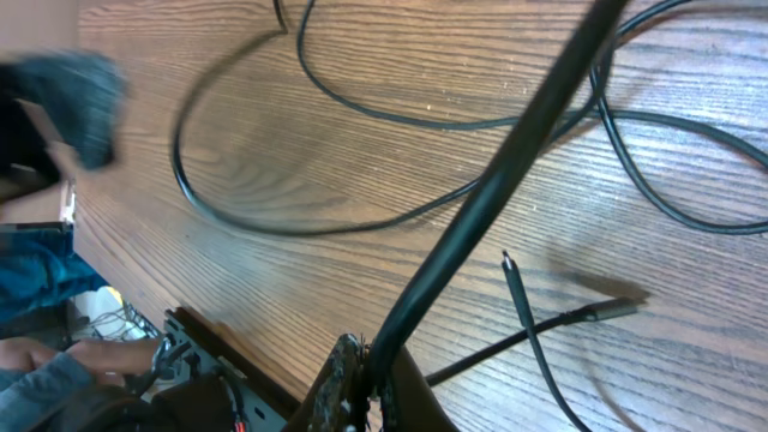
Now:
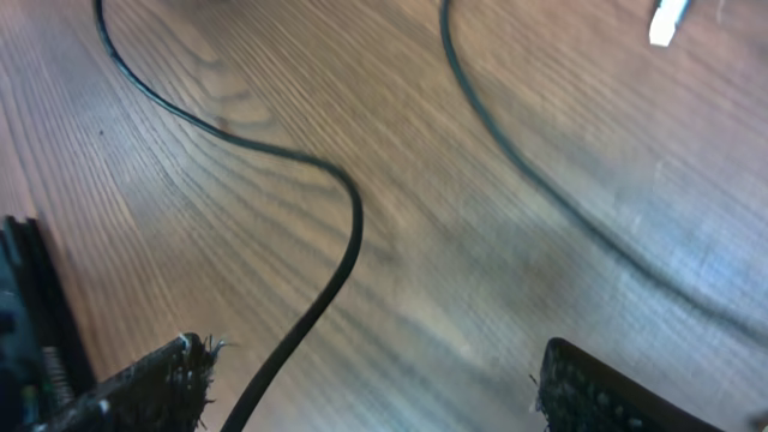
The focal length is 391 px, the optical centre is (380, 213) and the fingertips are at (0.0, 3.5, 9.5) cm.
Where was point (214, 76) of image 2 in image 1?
[223, 166]
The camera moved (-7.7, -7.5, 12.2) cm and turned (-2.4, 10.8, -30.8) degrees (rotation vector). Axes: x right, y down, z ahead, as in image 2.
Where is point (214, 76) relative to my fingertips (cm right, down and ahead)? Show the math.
In image 1: (223, 166)
Lens distortion: small
Without the rotation = (223, 166) rotated by (2.4, -10.8, 30.8) degrees = (189, 43)
Disparity in y = 43 - 76 = -33 px
Pixels from centre = 43 - 213 = -170 px
Depth = (focal length * move down - pixels from centre * move ahead) / disparity = (391 * (-7.5) - (-170) * 12.2) / (-33) = (-2932.5 - (-2074)) / (-33) = -858.5 / (-33) = 26.0 cm
Right of the camera: about -11.2 cm
Down from the camera: about -9.3 cm
Offset = (right, down, depth) - fingertips = (-11.2, -9.3, 26.0) - (0.0, 3.5, 9.5) = (-11.2, -12.8, 16.5) cm
Between the fingers? no
